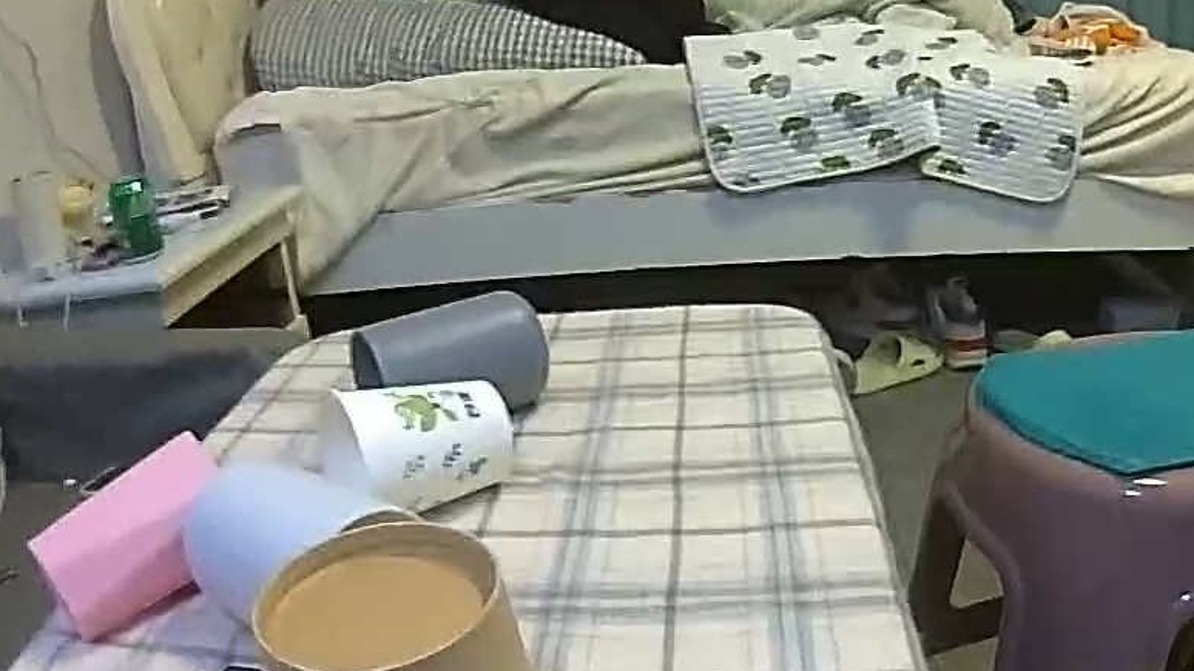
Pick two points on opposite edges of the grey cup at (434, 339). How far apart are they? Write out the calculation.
True size ≈ 10.7 cm
Edges: (362, 327), (547, 359)
Apparent size = √((547 − 362)² + (359 − 327)²) = 188 px
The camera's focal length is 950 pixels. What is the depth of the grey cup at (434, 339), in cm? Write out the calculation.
Distance from the camera = focal length × true size ÷ apparent size = 950 × 10.7 ÷ 188 = 54.1 cm
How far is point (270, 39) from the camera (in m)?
1.673
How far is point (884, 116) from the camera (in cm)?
151.1
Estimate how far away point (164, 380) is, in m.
0.892
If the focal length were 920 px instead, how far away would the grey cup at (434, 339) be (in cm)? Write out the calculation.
Distance from the camera = focal length × true size ÷ apparent size = 920 × 10.7 ÷ 188 = 52.4 cm
